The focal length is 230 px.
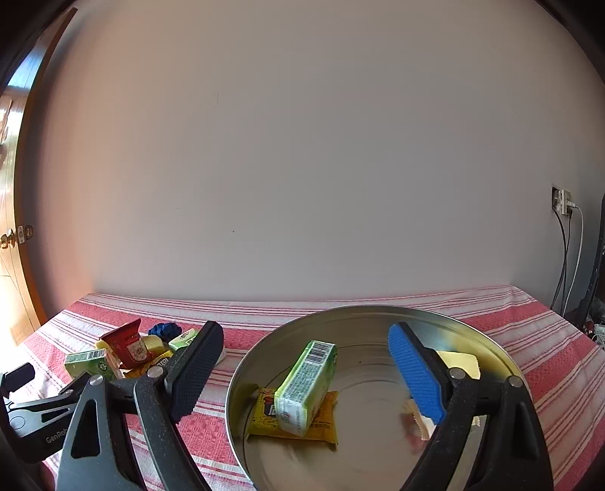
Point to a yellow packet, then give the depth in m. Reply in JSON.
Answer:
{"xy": [265, 416], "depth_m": 0.168}

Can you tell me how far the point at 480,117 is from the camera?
0.323 metres

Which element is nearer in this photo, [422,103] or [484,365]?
[484,365]

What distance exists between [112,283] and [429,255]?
750mm

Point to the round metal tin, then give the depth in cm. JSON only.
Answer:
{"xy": [371, 314], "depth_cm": 27.4}

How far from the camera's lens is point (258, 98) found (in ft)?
1.097

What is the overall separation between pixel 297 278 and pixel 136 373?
32.0cm

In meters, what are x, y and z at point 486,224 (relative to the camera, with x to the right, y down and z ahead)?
(0.414, -0.081, 0.407)

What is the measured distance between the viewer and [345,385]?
228 mm

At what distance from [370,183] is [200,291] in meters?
0.393

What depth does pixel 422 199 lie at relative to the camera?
0.392 m

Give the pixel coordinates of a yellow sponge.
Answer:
[459, 363]

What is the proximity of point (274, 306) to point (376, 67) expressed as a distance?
0.502 metres

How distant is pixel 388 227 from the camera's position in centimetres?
41.0

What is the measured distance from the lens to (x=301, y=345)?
261 millimetres

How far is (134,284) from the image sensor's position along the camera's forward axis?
0.444 meters

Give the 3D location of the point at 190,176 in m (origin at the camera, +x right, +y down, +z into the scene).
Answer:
(-0.213, -0.156, 0.377)

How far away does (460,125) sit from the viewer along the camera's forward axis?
0.336 m

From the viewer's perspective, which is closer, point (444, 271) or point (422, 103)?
point (422, 103)

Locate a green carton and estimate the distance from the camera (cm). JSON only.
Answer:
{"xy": [308, 385], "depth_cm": 14.7}

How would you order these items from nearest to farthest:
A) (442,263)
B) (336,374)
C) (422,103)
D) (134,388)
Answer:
(134,388), (336,374), (422,103), (442,263)
